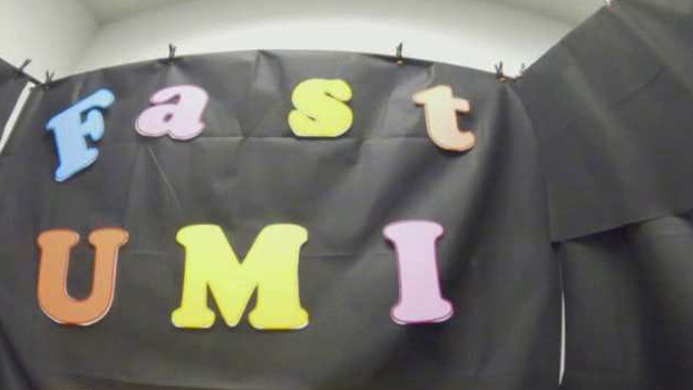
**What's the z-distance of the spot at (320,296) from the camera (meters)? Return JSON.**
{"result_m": 0.88}

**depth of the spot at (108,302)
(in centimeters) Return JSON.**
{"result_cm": 77}

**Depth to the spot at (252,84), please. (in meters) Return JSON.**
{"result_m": 1.17}

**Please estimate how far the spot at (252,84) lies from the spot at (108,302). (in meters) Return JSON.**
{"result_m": 0.91}

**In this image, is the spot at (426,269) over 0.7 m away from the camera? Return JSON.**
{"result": true}

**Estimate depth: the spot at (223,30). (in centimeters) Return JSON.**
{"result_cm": 132}

